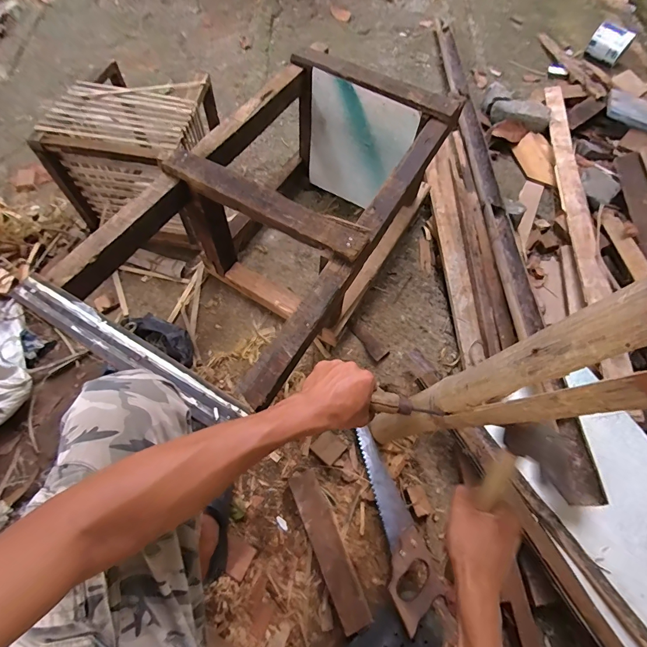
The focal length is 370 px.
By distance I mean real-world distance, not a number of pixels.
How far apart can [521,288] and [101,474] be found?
938mm

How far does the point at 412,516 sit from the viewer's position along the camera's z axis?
0.771 m

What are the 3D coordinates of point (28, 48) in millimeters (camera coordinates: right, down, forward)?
(-1255, -1170, 1579)

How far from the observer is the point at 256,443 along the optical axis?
384 mm

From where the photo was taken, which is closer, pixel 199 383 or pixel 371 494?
pixel 199 383

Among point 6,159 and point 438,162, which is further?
point 6,159

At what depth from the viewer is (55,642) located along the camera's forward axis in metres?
0.328

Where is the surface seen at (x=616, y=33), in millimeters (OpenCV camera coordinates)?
(1083, -1072, 1373)

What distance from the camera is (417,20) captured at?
1.611 metres

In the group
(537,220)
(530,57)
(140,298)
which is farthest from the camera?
(530,57)

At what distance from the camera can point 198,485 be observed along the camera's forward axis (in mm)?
344

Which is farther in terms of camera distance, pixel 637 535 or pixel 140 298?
pixel 140 298

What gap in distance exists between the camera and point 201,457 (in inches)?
13.88

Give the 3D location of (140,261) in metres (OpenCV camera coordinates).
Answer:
(-0.489, -0.166, 0.995)

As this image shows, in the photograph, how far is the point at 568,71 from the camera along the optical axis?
1.392m

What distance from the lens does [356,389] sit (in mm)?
466

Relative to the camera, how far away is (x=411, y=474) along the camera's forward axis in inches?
32.96

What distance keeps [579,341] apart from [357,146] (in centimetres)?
83.9

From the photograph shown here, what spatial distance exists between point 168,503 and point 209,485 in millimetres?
39

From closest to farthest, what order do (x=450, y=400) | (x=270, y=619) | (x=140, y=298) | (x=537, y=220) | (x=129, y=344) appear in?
(x=450, y=400) < (x=129, y=344) < (x=270, y=619) < (x=140, y=298) < (x=537, y=220)

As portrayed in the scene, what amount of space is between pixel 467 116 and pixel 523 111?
0.194m

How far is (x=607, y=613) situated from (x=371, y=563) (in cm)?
41.5

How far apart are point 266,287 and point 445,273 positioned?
0.480 meters
